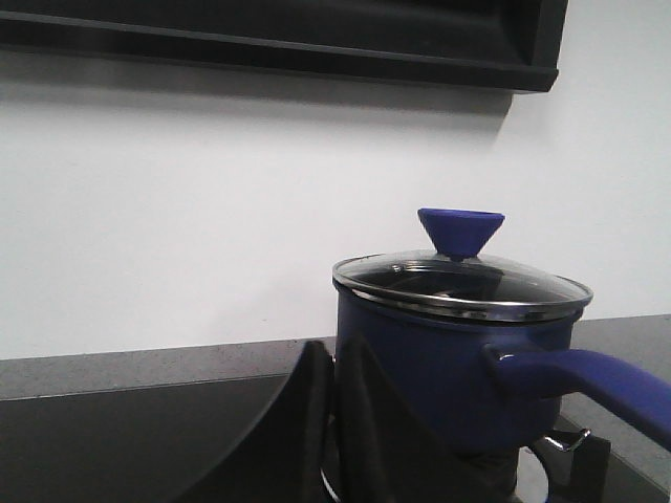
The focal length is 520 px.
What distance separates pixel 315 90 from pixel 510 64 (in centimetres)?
21.3

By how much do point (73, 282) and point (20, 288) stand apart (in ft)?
0.160

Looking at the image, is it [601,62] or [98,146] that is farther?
[601,62]

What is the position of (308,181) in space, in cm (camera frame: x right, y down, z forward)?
(-3.1, -5.6, 58.5)

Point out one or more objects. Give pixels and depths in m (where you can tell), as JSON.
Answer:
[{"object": "pot", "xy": [440, 363], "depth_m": 0.293}, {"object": "blue cone knob", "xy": [459, 231], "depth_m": 0.344}, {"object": "dark hood", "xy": [315, 43], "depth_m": 0.508}, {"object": "glass lid", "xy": [462, 281]}]

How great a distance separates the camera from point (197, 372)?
523 mm

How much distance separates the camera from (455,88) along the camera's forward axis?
0.568 m

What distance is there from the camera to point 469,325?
282mm

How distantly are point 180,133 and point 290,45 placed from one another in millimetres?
148

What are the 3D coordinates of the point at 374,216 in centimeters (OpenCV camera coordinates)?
(4.6, -1.7, 61.5)

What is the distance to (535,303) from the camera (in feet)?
0.942

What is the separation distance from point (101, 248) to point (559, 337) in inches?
17.36

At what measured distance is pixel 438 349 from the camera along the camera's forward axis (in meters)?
0.291

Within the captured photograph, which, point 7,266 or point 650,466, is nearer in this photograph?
point 650,466

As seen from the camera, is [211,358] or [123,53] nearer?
[123,53]

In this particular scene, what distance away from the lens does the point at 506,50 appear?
1.883ft

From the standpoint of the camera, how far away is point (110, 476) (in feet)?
1.208

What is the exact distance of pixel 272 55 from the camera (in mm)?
486
